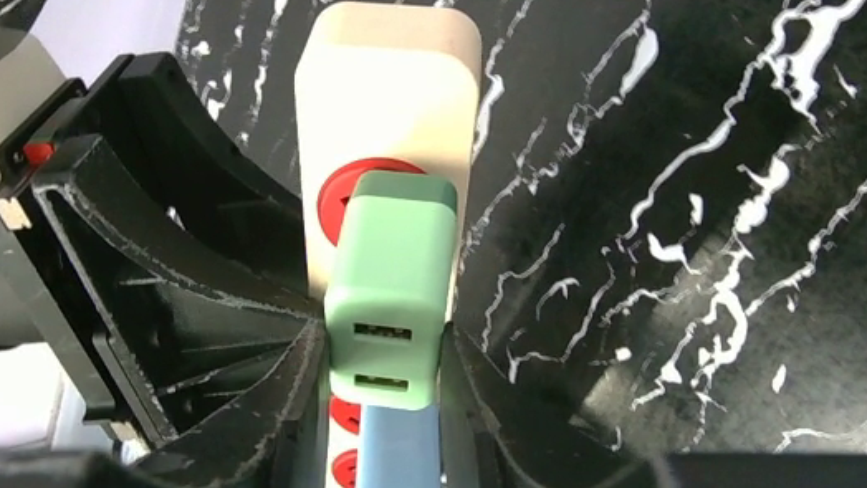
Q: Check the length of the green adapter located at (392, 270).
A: 54mm.
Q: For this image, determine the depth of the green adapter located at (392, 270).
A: 136mm.
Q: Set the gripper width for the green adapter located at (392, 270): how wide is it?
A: Probably around 24mm.
